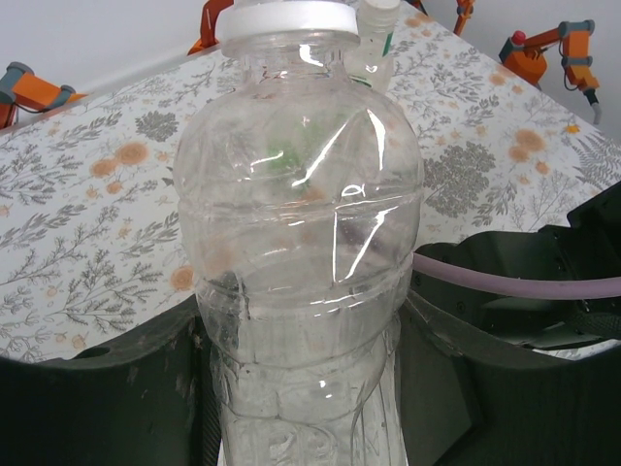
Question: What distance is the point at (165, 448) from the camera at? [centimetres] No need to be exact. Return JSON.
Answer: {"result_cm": 8}

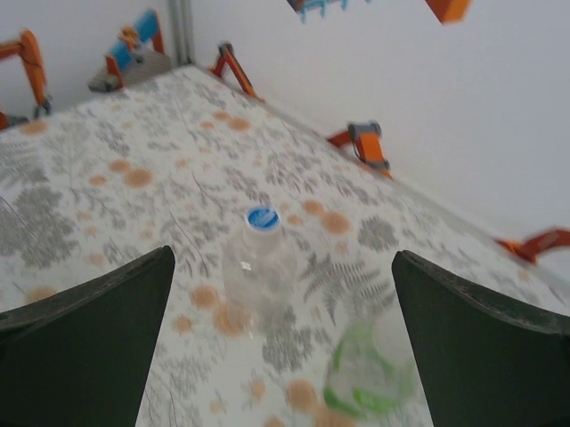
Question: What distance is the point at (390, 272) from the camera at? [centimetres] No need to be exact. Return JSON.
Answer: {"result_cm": 45}

